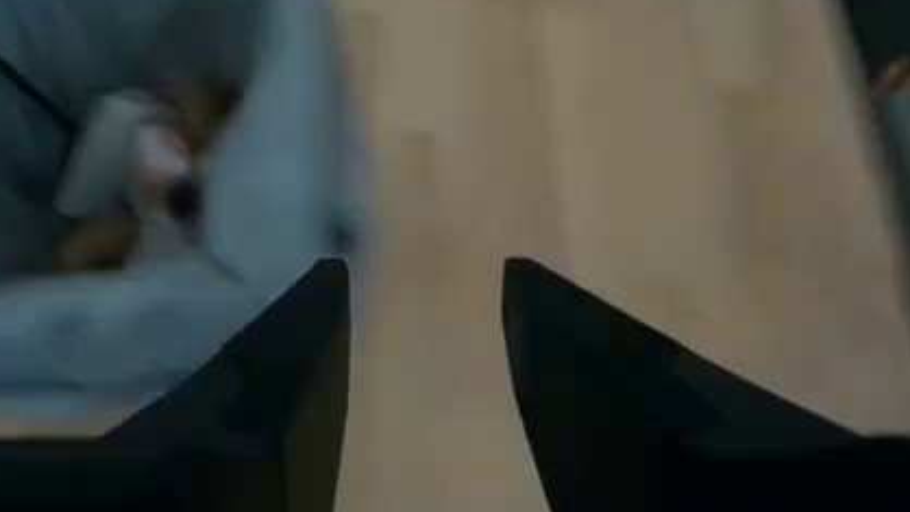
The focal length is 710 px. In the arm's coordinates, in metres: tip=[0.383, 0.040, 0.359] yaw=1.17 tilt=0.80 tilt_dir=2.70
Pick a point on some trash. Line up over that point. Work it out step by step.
Trash: at (140, 179)
Spot straight below the gripper: (367, 448)
Error right in the image ≈ -0.119 m
Error up in the image ≈ 0.116 m
Image right, in the arm's axes = (cos(yaw), sin(yaw)) = (cos(1.17), sin(1.17)) = (0.390, 0.921)
Image up, in the arm's axes = (-sin(yaw), cos(yaw)) = (-0.921, 0.390)
Move = error right * image right + error up * image up = -0.119 * (0.390, 0.921) + 0.116 * (-0.921, 0.390) = (-0.153, -0.064) m
New position = tip + move = (0.383, 0.040) + (-0.153, -0.064) = (0.230, -0.024) m
Distance to move = sqrt((-0.153)^2 + (-0.064)^2) = 0.166 m
Lined up before moving (within 0.02 m)? 0.166 >= 0.02, so no
